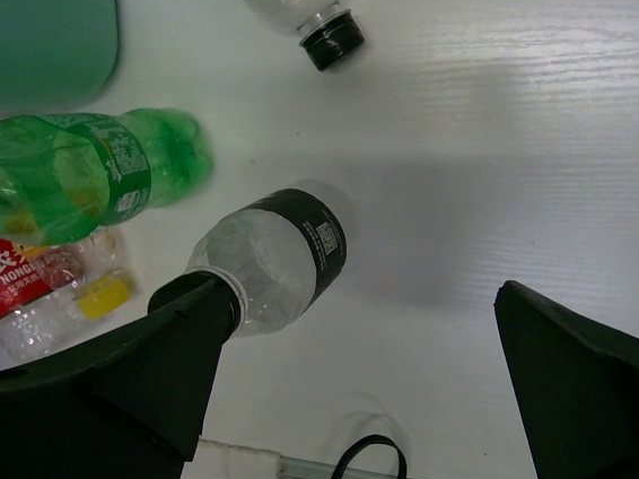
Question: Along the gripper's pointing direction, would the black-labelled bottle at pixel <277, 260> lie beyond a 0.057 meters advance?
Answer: nope

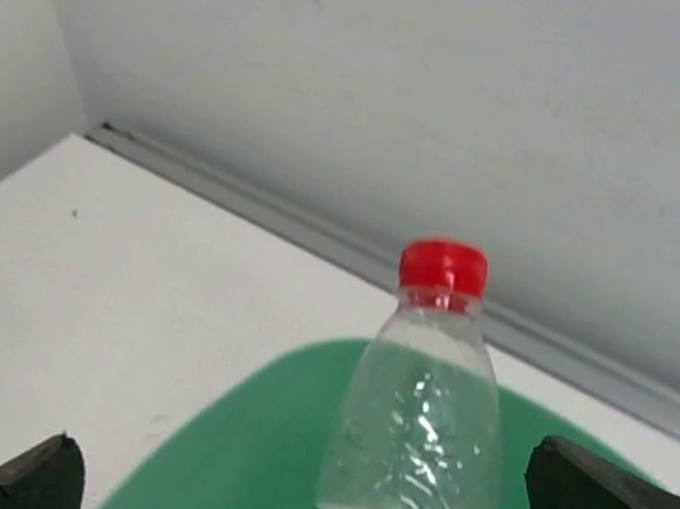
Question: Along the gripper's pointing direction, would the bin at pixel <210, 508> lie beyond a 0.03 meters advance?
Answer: yep

